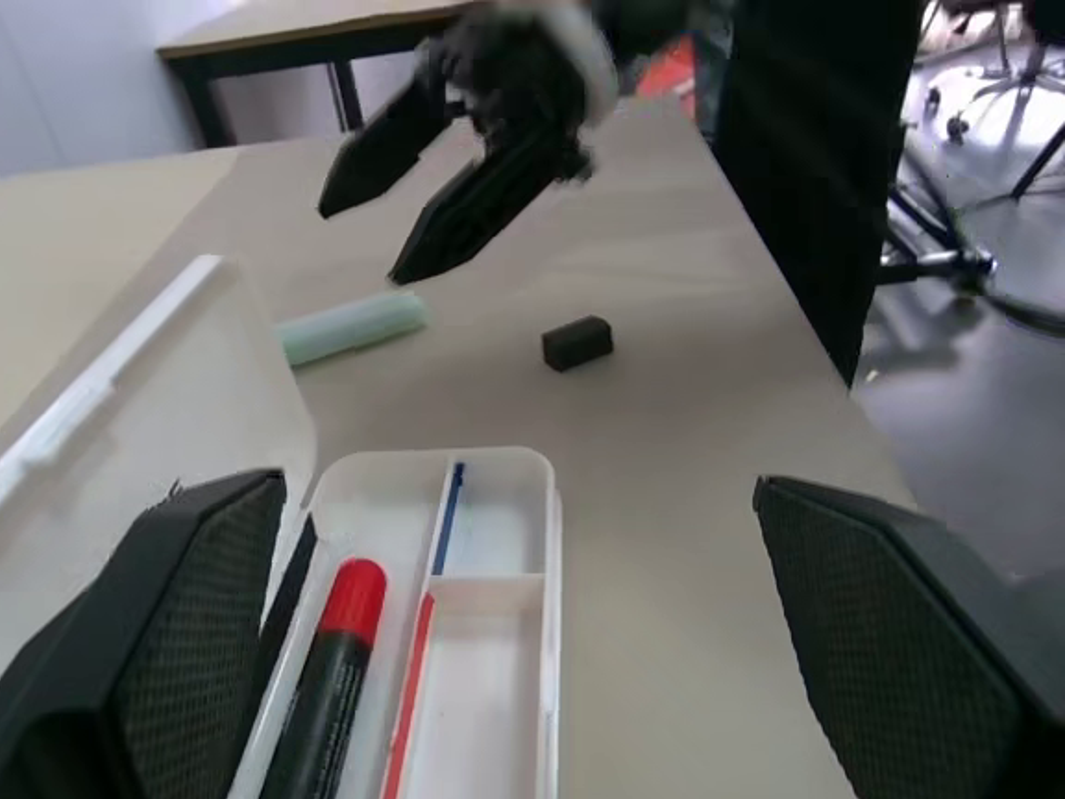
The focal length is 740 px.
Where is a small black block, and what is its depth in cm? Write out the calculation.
Pixel: (581, 341)
Endpoints: (545, 355), (610, 330)
Size in pixels = sqrt((610 - 545)^2 + (355 - 330)^2) = 70 px
Real size: about 3.2 cm
Depth = focal length * real size / size in pixels = 740 * 3.2 / 70 = 33.8 cm
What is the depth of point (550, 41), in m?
0.240
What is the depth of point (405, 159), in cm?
31.5
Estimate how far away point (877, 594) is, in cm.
7.3
